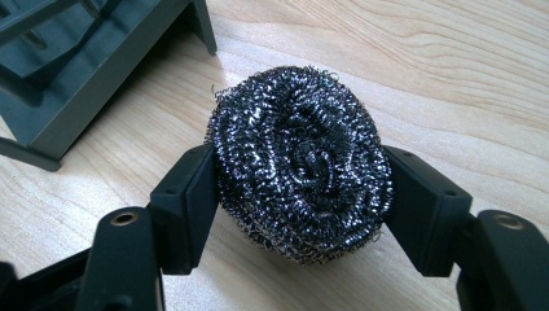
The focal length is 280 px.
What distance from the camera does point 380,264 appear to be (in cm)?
11.3

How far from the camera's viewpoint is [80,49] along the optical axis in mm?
110

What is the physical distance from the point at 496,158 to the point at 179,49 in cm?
16.0

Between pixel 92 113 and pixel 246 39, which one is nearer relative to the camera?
pixel 92 113

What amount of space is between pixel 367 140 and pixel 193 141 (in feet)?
0.260

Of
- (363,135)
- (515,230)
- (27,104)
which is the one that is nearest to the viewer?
(515,230)

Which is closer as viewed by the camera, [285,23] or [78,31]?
[78,31]

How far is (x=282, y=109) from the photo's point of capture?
0.084 m

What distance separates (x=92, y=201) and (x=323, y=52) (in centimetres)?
12.8

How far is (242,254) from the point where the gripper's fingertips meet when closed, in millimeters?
40

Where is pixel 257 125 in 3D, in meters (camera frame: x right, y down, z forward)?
(-0.005, -0.009, 0.082)

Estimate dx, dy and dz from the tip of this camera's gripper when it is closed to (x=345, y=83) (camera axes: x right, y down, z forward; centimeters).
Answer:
(2.6, -4.2, 2.6)

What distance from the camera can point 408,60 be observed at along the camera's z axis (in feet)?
0.467

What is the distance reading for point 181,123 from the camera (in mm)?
131

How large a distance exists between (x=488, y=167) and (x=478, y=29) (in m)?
0.077

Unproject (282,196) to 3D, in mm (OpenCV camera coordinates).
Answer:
(2, 11, 76)

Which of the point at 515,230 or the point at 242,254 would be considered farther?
the point at 242,254

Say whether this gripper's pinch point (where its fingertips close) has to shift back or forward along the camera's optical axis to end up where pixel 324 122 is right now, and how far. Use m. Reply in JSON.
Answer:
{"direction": "back", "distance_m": 0.029}

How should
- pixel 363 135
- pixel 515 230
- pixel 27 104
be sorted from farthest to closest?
pixel 27 104, pixel 363 135, pixel 515 230

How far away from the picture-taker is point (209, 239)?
0.379 ft

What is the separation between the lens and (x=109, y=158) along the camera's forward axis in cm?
12.6

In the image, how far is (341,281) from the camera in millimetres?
111

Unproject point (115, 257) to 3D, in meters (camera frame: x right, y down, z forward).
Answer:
(-0.030, 0.019, 0.053)

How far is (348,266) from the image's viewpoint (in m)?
0.112

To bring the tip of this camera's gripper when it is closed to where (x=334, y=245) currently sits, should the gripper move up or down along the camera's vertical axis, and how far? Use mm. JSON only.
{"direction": "down", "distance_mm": 17}

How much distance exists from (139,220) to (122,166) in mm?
73

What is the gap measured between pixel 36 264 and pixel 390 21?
0.199 meters
